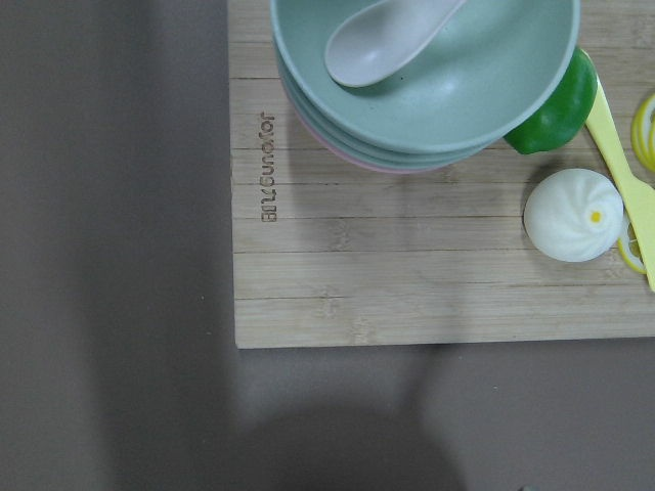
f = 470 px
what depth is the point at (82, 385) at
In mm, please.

327 mm

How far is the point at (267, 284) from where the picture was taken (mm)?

313 mm

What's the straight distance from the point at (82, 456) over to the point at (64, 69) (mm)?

265 mm

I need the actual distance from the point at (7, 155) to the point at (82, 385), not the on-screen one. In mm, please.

163 mm

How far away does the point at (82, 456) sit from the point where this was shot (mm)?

330 mm

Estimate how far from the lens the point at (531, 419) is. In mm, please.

340 mm

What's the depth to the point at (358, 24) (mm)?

242 mm

